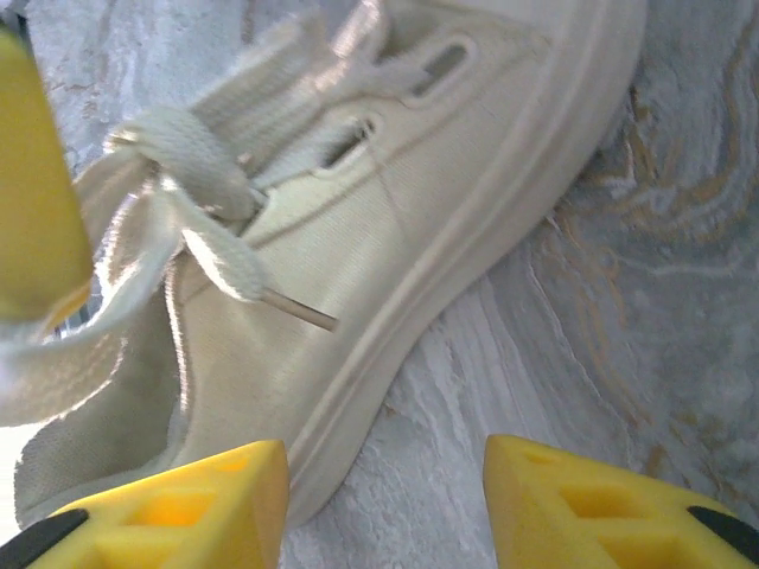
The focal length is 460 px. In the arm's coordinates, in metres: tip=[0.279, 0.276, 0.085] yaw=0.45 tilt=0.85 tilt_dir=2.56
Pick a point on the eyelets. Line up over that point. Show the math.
Eyelets: at (439, 57)
Where the gripper would land: (494, 437)
Gap right in the picture ≈ 0.011 m (measured in the arm's xy plane; from this camera angle, the point appears left of the landing spot)
Gap up in the picture ≈ 0.100 m
Picture right, in the arm's axes = (cos(yaw), sin(yaw)) = (cos(0.45), sin(0.45)) = (0.900, 0.435)
Picture up, in the arm's axes = (-sin(yaw), cos(yaw)) = (-0.435, 0.900)
Move = gap right × picture right + gap up × picture up = 0.011 × (0.900, 0.435) + 0.100 × (-0.435, 0.900) = (-0.034, 0.095) m
Target = tip + move = (0.279, 0.276) + (-0.034, 0.095) = (0.245, 0.371) m
Length of the move = √((-0.034)² + 0.095²) = 0.101 m
Lined up already (within 0.02 m)? 0.101 ≥ 0.02, so no
